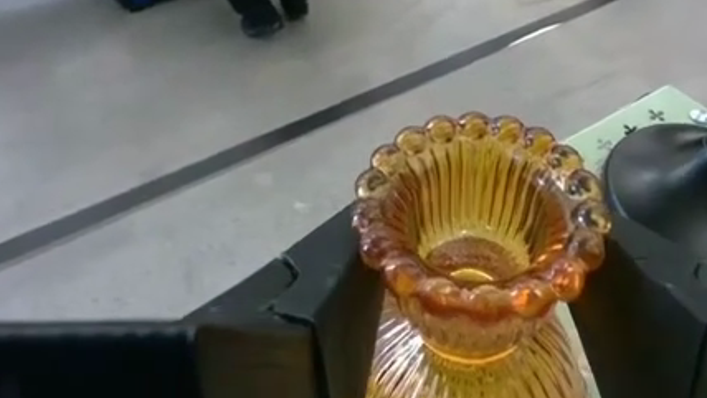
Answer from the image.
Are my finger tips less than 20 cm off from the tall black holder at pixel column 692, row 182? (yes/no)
yes
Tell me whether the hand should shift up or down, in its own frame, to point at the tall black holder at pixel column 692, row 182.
down
